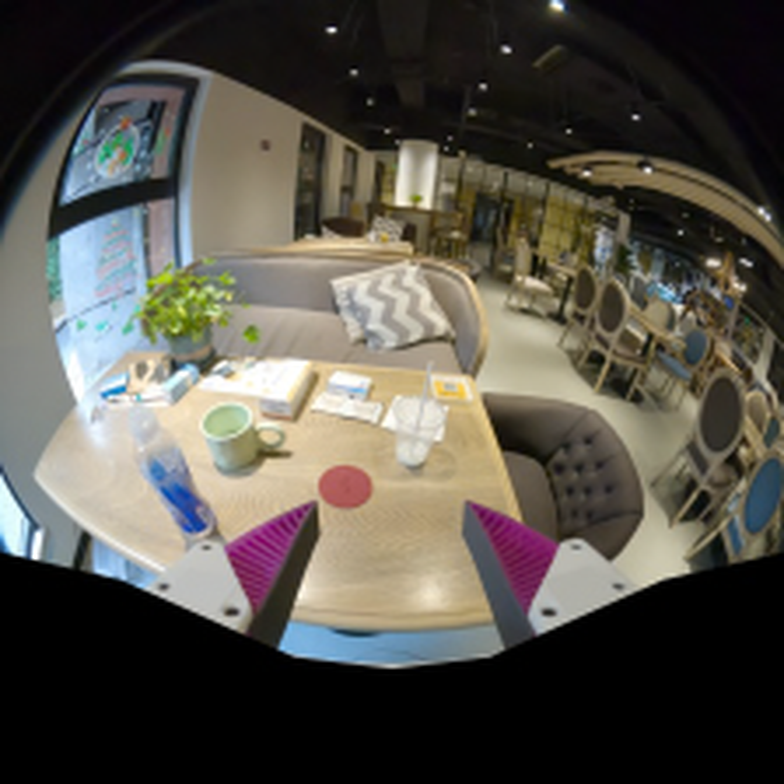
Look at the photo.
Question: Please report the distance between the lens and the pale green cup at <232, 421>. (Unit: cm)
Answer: 52.8 cm from the camera.

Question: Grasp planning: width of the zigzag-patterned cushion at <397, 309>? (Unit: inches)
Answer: About 13.2 in, judging by the image.

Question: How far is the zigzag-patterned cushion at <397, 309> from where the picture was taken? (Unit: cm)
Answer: About 138.8 cm from the camera.

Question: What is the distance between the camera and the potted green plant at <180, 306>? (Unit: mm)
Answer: It's 590 mm away.

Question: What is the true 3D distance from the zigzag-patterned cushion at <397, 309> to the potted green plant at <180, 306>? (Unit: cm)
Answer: Approximately 97.6 cm.

